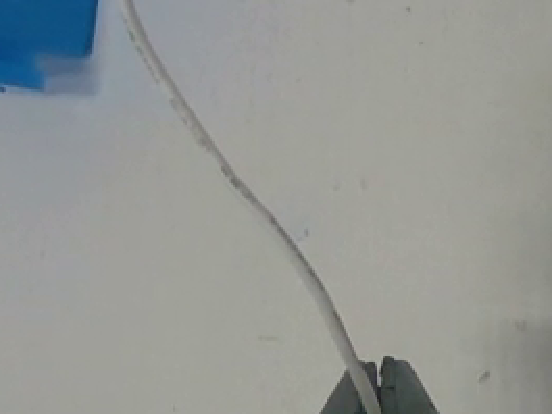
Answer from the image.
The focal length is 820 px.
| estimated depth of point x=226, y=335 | 28.0 cm. |
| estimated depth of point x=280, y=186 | 26.3 cm. |
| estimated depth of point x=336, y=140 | 24.5 cm. |
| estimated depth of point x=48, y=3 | 35.4 cm. |
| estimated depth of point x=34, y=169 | 41.1 cm. |
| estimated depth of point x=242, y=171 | 28.0 cm. |
